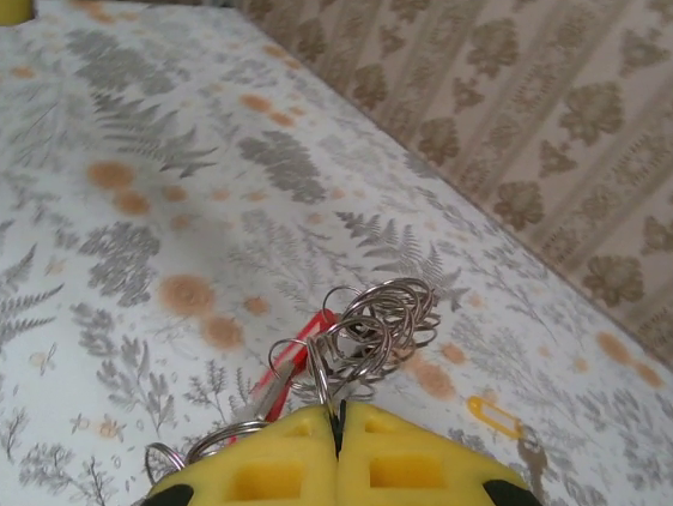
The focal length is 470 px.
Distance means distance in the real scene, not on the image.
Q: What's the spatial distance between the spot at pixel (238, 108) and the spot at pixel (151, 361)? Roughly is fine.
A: approx. 14 inches
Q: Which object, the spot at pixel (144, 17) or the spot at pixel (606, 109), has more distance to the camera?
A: the spot at pixel (144, 17)
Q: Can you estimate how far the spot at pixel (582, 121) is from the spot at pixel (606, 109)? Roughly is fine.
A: approx. 1 inch
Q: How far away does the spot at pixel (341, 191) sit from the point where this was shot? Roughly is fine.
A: approx. 21 inches
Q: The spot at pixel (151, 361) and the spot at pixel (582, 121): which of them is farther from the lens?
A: the spot at pixel (582, 121)
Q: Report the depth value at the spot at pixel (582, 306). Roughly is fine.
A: approx. 21 inches
